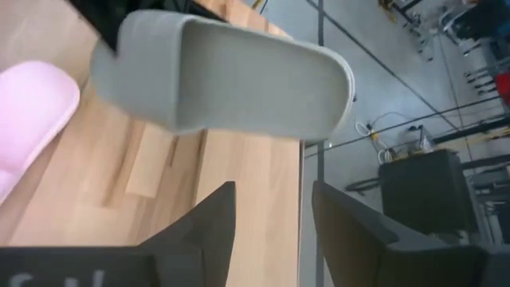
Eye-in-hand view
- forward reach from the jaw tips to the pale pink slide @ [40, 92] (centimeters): 21
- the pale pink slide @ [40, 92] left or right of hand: left
